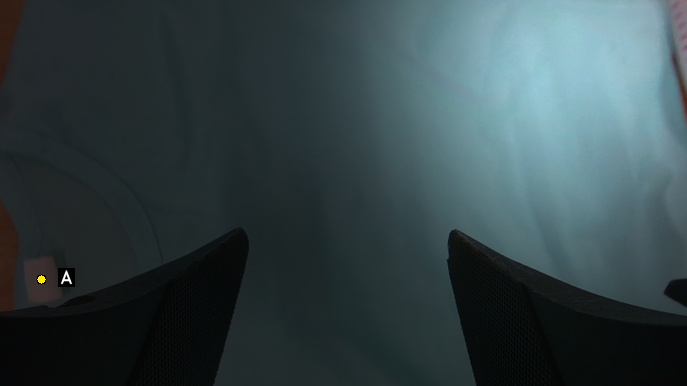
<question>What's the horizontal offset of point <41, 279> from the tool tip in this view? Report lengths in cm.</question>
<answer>18.8 cm to the left</answer>
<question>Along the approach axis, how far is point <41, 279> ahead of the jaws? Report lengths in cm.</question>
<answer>1.3 cm</answer>
